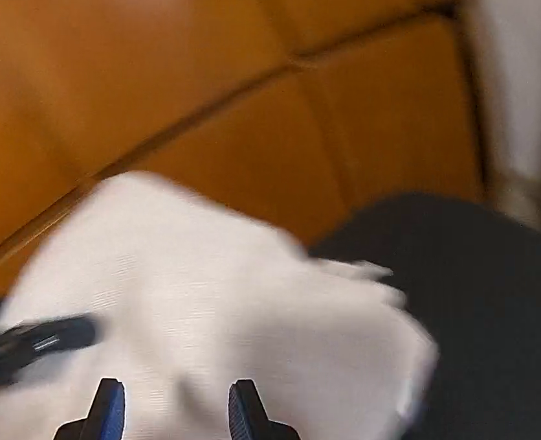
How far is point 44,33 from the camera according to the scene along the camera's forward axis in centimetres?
36.7

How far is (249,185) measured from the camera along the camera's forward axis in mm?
567

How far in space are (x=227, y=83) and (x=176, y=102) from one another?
7.8cm

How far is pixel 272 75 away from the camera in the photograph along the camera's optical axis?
55.0 centimetres

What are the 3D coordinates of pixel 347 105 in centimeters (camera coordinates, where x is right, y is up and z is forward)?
(13.2, 18.7, 63.2)

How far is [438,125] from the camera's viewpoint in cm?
77.3

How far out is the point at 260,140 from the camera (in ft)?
1.840

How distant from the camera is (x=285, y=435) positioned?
0.282 feet

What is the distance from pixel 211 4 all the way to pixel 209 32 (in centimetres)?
4.2

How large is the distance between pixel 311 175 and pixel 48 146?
383mm

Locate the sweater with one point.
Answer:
[206, 297]

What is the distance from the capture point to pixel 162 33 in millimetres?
451

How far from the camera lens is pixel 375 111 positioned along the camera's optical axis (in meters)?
0.665

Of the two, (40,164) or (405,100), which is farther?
(405,100)

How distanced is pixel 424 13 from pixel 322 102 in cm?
35.7

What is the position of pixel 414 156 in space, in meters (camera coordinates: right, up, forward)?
(0.288, 0.130, 0.749)

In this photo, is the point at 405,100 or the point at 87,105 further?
the point at 405,100

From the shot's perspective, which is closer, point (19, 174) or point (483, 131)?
point (19, 174)
